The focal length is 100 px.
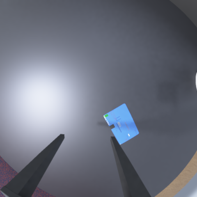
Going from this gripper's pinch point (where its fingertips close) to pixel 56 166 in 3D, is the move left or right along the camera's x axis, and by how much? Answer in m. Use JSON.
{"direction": "left", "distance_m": 0.102}

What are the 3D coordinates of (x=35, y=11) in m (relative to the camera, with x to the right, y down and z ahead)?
(-0.208, -0.296, 0.171)

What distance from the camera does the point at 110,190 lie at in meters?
0.22

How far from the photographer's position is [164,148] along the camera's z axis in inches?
8.49

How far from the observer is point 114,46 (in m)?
0.19

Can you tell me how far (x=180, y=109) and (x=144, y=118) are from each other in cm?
13.5

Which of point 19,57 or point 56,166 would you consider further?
point 56,166

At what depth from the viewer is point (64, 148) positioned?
0.669 feet

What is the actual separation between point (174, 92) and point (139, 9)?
27.0cm

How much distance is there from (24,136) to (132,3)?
0.53 meters

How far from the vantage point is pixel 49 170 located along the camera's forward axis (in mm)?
208

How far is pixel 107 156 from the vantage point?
209 mm

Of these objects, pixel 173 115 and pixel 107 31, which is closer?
pixel 107 31

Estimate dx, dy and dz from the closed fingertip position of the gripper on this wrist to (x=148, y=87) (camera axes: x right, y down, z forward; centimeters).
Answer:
(13.2, -8.2, 7.4)

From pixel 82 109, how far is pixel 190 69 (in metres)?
0.36

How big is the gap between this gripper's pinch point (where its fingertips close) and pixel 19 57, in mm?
273

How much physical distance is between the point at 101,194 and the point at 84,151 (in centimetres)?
22.9

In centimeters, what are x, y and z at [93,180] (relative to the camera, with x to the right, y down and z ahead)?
(-1.0, 25.0, 21.5)

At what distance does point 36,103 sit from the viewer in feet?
0.64

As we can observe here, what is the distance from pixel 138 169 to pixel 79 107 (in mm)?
258

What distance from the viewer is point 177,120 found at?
210 mm

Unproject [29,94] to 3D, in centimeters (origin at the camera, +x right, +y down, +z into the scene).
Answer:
(-17.0, -1.1, 19.2)

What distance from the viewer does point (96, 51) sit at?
19.1 cm
